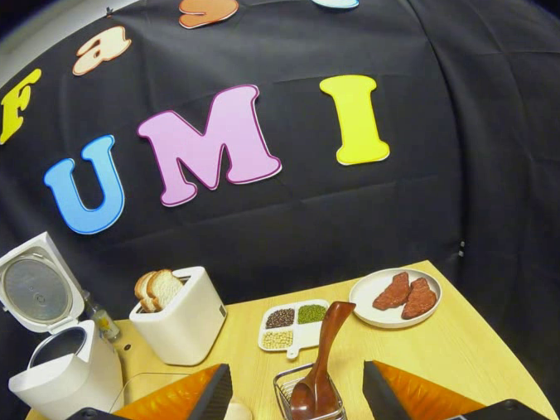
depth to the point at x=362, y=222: 755 mm
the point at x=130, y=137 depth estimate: 679 mm
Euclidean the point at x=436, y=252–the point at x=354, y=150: 482 mm
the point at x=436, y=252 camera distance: 787 mm
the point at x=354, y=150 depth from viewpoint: 707 mm
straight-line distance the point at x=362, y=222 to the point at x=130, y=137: 751 mm
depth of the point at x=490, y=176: 620 mm
